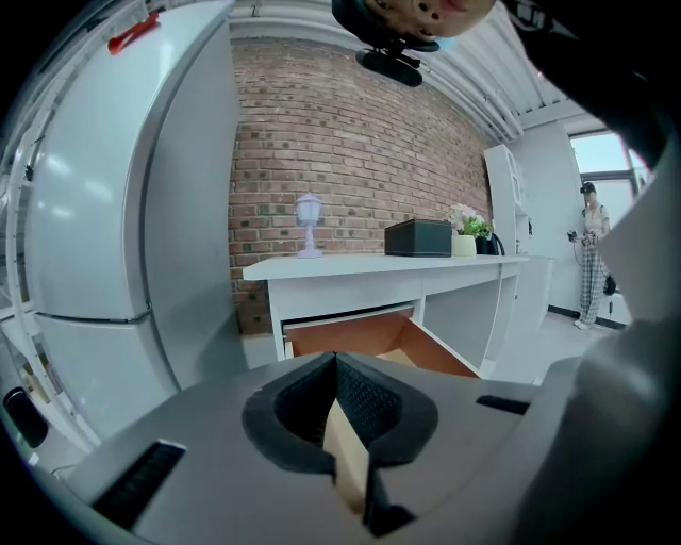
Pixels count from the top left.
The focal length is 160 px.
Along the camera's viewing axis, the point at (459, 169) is 112.1 centimeters out.
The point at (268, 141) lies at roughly 66.3 centimeters from the camera.
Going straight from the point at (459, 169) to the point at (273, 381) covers 184.0 centimeters.
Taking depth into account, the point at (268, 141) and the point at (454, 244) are 98.6 centimeters apart.
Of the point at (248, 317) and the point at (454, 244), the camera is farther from the point at (248, 317).
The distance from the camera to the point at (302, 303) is 25.2 centimeters.
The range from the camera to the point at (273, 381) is 6.5 centimeters.
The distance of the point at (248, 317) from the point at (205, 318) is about 38.3 centimeters.
